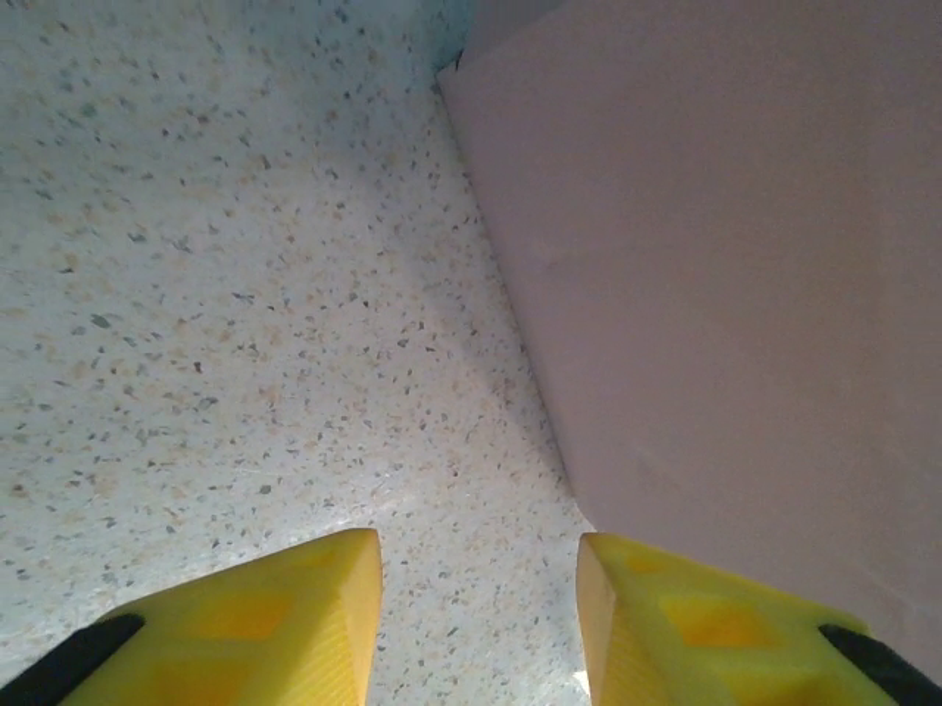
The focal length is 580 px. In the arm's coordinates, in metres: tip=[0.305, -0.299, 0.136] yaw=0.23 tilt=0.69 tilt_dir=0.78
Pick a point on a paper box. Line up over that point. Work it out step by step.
Paper box: at (736, 294)
Going straight down, the gripper lands at: (271, 414)
Gap right in the image ≈ 0.075 m
Gap up in the image ≈ 0.042 m
Image right, in the arm's axes = (cos(yaw), sin(yaw)) = (cos(0.23), sin(0.23)) = (0.974, 0.228)
Image up, in the arm's axes = (-sin(yaw), cos(yaw)) = (-0.228, 0.974)
Move = gap right * image right + gap up * image up = 0.075 * (0.974, 0.228) + 0.042 * (-0.228, 0.974) = (0.063, 0.058) m
Goal = tip + move = (0.305, -0.299) + (0.063, 0.058) = (0.368, -0.241) m
Length of the move = sqrt(0.063^2 + 0.058^2) = 0.086 m
Lined up already (within 0.02 m)? 0.086 >= 0.02, so no
